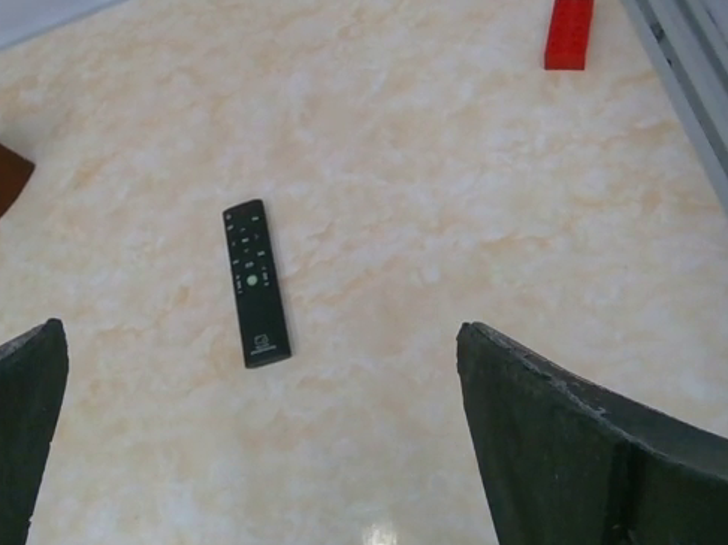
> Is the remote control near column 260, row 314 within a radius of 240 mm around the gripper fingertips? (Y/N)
N
